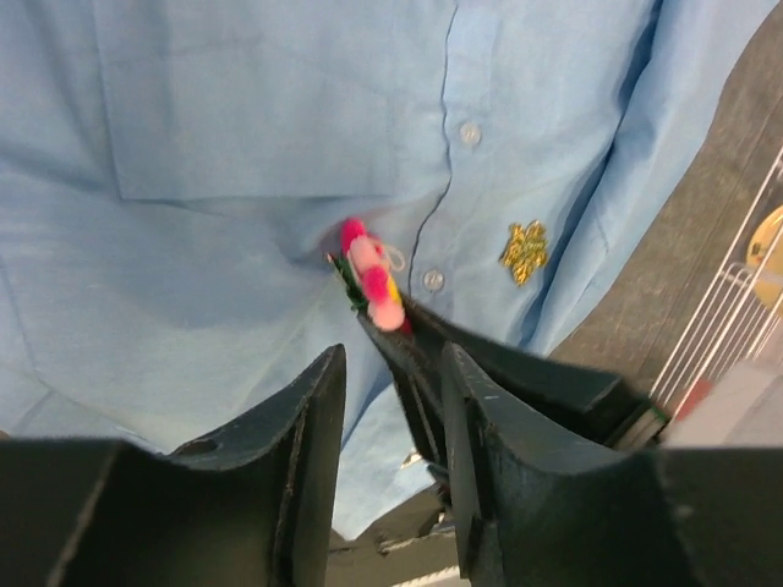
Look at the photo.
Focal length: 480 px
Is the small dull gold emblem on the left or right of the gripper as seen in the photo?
right
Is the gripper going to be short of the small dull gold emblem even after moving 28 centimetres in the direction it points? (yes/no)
No.
